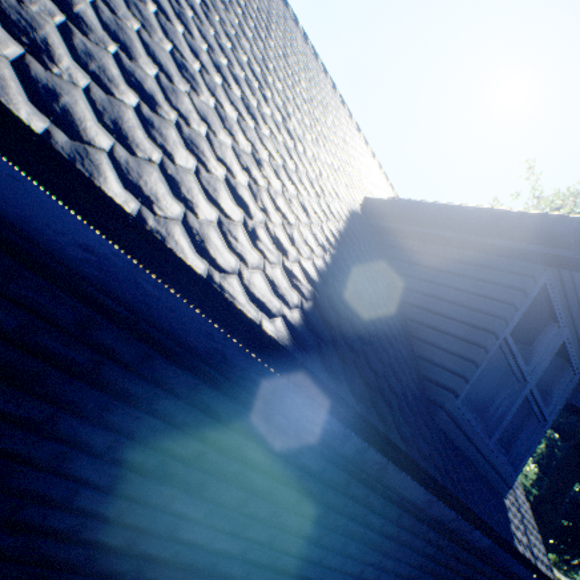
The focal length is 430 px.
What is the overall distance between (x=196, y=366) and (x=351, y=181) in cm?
368

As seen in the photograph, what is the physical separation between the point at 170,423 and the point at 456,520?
1956mm

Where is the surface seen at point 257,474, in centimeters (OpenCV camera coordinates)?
(-17, 95, 213)

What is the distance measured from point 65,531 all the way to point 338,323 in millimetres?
1556

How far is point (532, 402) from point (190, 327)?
13.8 feet

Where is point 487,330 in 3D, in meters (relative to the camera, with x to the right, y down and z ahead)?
(1.68, 0.35, 3.44)

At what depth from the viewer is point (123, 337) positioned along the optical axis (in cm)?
166

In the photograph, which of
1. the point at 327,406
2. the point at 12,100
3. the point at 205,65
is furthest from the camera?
the point at 205,65

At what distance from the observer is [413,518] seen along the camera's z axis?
3.03 m

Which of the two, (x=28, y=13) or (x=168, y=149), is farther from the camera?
(x=168, y=149)

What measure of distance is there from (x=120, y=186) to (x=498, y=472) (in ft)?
14.5

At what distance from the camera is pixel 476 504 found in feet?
10.3

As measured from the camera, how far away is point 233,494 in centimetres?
208

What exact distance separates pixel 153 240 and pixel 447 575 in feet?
13.3

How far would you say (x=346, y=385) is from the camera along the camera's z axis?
6.78ft

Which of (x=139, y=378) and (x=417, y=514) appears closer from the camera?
(x=139, y=378)

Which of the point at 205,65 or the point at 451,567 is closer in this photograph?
the point at 205,65

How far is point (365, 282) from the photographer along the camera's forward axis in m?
3.36

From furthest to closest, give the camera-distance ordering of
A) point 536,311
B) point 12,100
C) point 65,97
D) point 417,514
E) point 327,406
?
point 536,311 → point 417,514 → point 327,406 → point 65,97 → point 12,100

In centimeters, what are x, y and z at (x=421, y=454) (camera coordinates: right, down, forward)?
(84, 105, 255)

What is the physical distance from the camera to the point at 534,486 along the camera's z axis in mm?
40378

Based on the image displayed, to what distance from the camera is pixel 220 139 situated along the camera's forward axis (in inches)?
86.8

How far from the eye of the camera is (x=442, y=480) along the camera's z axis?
2664 mm
